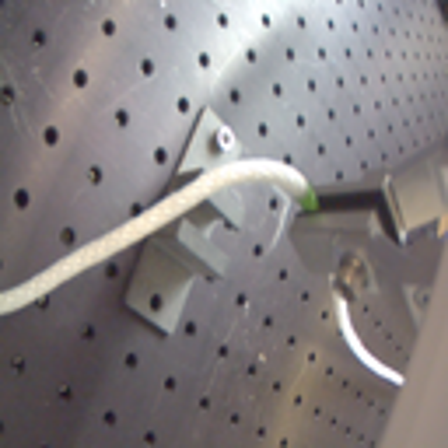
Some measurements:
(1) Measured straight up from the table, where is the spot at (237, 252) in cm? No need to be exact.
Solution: about 0 cm
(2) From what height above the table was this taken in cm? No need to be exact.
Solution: about 17 cm
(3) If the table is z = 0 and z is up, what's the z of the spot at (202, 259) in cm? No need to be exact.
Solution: about 3 cm
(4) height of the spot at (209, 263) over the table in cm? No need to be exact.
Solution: about 3 cm
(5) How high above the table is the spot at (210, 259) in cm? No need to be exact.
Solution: about 3 cm
